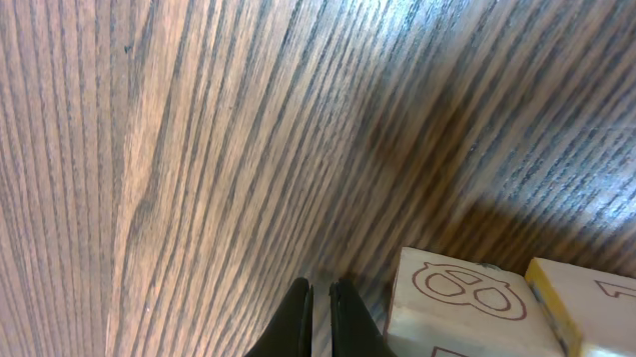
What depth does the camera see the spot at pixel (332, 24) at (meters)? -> It's roughly 0.077 meters from the lens.
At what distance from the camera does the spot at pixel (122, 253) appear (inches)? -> The spot at pixel (122, 253) sits about 5.2 inches away.
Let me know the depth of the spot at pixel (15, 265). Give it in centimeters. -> 16.5 centimeters, roughly.
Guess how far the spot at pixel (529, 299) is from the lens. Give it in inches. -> 2.7 inches from the camera.
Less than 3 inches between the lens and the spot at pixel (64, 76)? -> no
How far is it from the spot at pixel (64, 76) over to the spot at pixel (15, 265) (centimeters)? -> That's roughly 11.6 centimeters.
